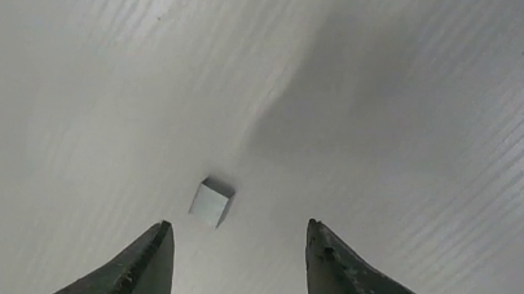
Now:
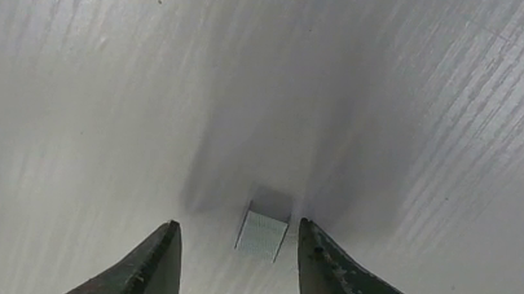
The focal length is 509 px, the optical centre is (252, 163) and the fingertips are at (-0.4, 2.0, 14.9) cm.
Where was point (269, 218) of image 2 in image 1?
[215, 191]
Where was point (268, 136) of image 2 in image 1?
[221, 128]
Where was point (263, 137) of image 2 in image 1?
[217, 129]
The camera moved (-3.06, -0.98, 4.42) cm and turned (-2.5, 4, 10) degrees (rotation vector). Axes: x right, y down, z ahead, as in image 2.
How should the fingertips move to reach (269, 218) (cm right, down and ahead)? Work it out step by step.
Same point in image 1: (215, 191)
Lens distortion: small
With the camera's turn undone = (215, 191) rotated by (2.5, -4, -10) degrees = (183, 178)
Shift in x = 183 - 269 = -86 px
Pixels from centre = 183 - 252 = -69 px
Depth = (focal length * move right - pixels from centre * move ahead) / shift = (509 * (-3.06) - (-69) * 4.42) / (-86) = (-1557.54 - (-304.98)) / (-86) = -1252.56 / (-86) = 14.6 cm
Right of the camera = (x - centre x) * depth / focal length = (269 - 252) * 14.6 / 509 = 0.5 cm
Down from the camera = (y - centre y) * depth / focal length = (218 - 163) * 14.6 / 509 = 1.6 cm
Offset = (right, down, depth) - fingertips = (0.5, 1.6, 14.6) - (-0.4, 2.0, 14.9) = (0.9, -0.4, -0.3) cm
Would closing now pinch that exact spot? yes
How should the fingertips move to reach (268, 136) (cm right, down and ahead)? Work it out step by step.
Same point in image 1: (221, 128)
Lens distortion: small
With the camera's turn undone = (221, 128) rotated by (2.5, -4, -10) degrees = (177, 114)
Shift in x = 177 - 268 = -91 px
Pixels from centre = 177 - 252 = -75 px
Depth = (focal length * move right - pixels from centre * move ahead) / shift = (509 * (-3.06) - (-75) * 4.42) / (-91) = (-1557.54 - (-331.5)) / (-91) = -1226.04 / (-91) = 13.5 cm
Right of the camera = (x - centre x) * depth / focal length = (268 - 252) * 13.5 / 509 = 0.4 cm
Down from the camera = (y - centre y) * depth / focal length = (136 - 163) * 13.5 / 509 = -0.7 cm
Offset = (right, down, depth) - fingertips = (0.4, -0.7, 13.5) - (-0.4, 2.0, 14.9) = (0.8, -2.7, -1.4) cm
Would closing now pinch that exact spot? no
